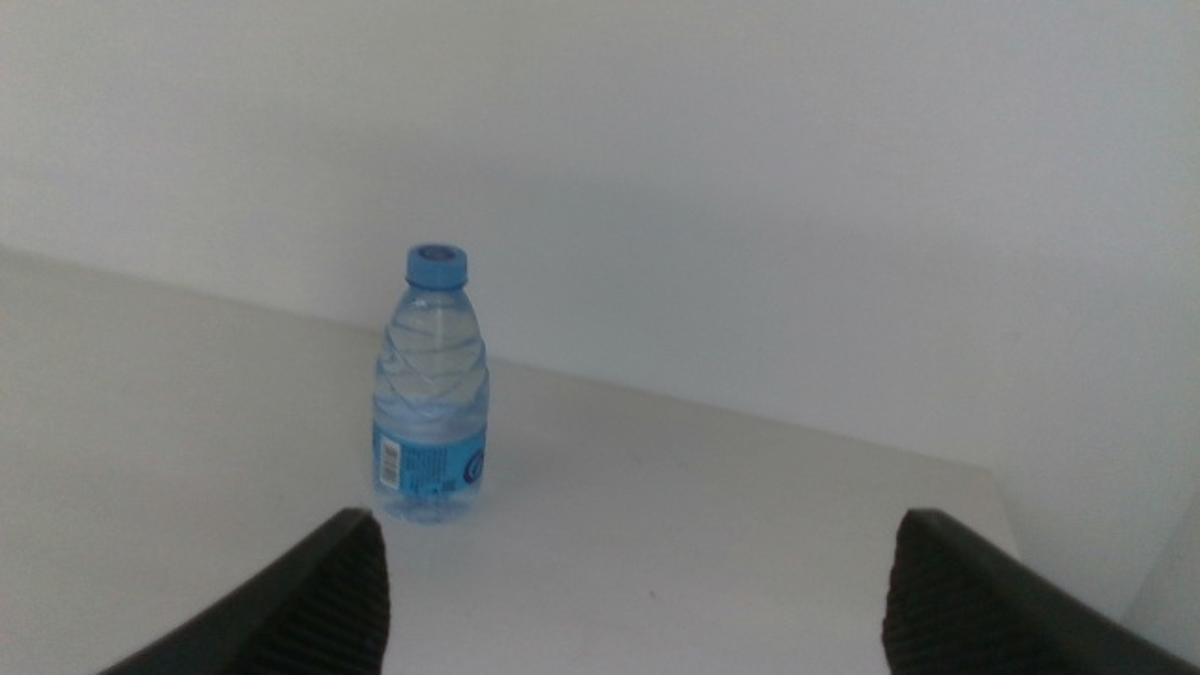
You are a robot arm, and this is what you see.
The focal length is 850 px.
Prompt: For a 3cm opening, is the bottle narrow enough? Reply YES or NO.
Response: NO

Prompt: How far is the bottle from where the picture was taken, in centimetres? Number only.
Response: 45.3

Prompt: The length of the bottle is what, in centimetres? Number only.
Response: 14.4

